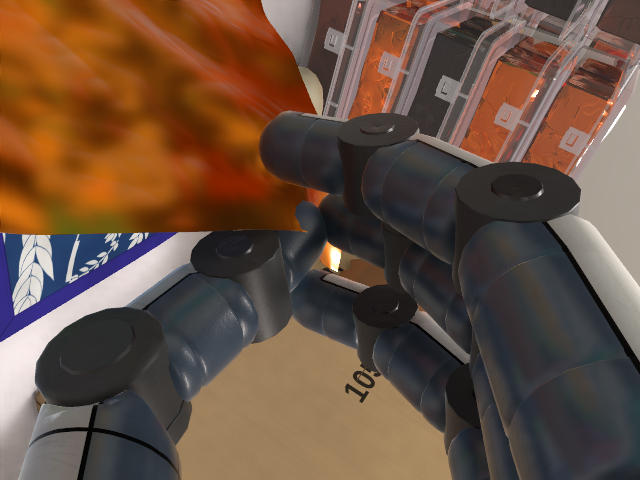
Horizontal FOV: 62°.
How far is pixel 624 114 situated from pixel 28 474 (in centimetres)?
150.5

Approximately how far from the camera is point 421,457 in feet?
1.091

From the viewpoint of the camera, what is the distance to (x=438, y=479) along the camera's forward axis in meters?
0.324

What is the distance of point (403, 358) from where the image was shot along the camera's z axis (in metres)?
0.117

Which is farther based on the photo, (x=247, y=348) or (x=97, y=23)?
(x=247, y=348)

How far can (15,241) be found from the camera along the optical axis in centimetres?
23.5

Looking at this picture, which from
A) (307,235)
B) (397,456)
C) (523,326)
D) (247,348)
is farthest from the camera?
(247,348)

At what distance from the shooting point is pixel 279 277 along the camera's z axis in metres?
0.113

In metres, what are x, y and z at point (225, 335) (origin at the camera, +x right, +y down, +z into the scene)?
(-0.018, 0.018, 0.102)

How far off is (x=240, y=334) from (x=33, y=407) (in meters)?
0.275

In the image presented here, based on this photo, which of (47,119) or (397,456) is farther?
(397,456)

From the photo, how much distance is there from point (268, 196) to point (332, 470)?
0.240 metres

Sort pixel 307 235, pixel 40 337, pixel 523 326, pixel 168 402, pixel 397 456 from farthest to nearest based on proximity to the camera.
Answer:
pixel 397 456 → pixel 40 337 → pixel 307 235 → pixel 168 402 → pixel 523 326

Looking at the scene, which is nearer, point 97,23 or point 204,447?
point 97,23

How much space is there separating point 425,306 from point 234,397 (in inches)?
10.01

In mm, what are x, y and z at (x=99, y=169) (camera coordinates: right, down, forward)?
(-42, -13, 101)

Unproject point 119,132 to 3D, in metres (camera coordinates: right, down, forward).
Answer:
(-0.042, -0.023, 0.111)

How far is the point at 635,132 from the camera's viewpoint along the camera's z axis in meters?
1.312

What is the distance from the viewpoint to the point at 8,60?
0.104 metres

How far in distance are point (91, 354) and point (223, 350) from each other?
0.024 m

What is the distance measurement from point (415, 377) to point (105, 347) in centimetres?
6.3

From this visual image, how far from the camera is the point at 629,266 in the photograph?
4.827ft

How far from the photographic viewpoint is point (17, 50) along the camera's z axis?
4.21 inches
